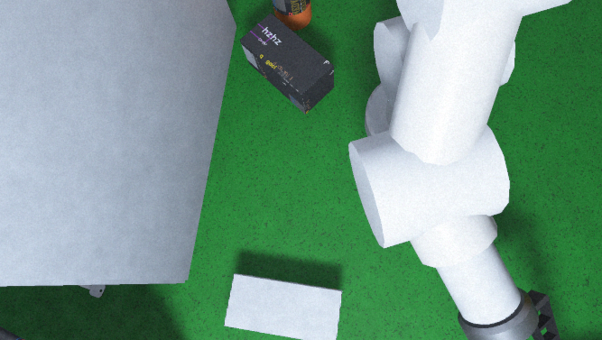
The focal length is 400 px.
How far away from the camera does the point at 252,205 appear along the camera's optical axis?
23.02 inches

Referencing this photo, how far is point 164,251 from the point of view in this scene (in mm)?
482

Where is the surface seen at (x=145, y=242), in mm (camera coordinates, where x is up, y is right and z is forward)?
(-76, -164, 433)

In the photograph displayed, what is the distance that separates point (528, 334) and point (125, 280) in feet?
1.235

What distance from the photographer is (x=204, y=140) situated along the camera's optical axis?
0.573 m

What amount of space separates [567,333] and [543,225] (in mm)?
133

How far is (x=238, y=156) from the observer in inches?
23.86

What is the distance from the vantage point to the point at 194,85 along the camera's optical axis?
517 millimetres

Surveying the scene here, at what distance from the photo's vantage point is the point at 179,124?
19.06 inches

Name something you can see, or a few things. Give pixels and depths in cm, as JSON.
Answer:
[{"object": "box", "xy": [284, 308], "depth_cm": 49.4}]

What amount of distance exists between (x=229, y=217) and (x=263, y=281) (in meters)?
0.119

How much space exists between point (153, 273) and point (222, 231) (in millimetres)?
133

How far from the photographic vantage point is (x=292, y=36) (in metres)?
0.573

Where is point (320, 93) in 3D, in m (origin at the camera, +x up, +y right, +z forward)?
(0.114, 0.029, 0.597)

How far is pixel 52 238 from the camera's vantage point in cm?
29.5
